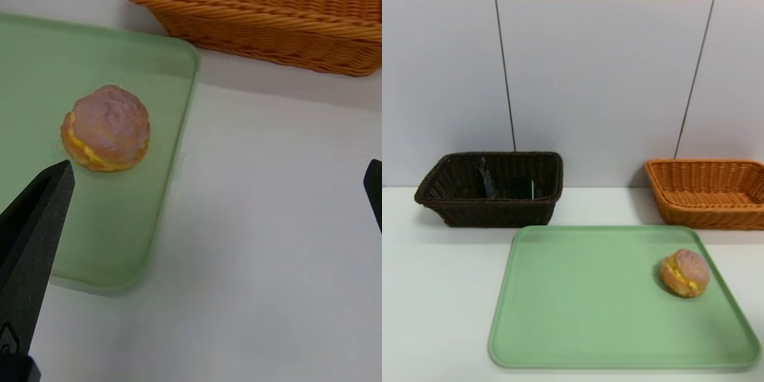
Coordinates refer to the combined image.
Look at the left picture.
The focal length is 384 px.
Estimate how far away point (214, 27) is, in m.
0.370
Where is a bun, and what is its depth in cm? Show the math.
Position in the image: (105, 127)
Edge pixels: (68, 153), (146, 111)
Size in the image = sqrt((146 - 68)^2 + (153 - 111)^2) = 89 px
True size ≈ 7.9 cm
Depth = focal length * true size / size in the image = 384 * 7.9 / 89 = 34.1 cm
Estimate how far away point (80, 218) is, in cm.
34.1
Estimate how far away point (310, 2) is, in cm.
43.5
